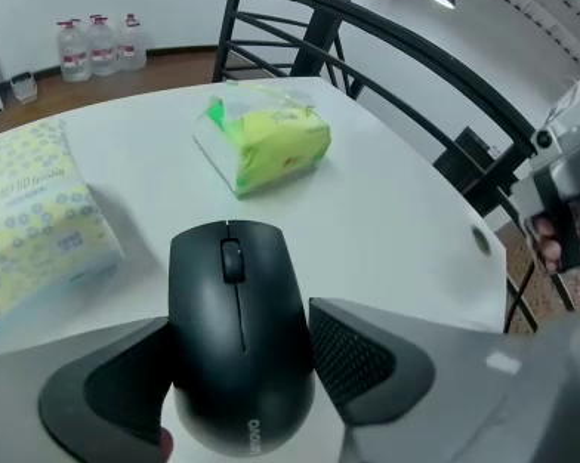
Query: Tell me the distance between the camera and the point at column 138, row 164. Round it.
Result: The point at column 138, row 164 sits about 7 inches away.
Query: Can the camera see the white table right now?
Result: Yes
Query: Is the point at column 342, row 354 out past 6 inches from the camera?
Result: No
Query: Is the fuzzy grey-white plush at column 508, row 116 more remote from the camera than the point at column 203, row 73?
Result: I can't tell, because I don't see any fuzzy grey-white plush.
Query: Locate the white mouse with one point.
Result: I can't tell, because I don't see any white mouse.
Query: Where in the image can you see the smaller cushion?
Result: I can't find the smaller cushion in this picture.
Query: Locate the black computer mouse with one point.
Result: column 234, row 327
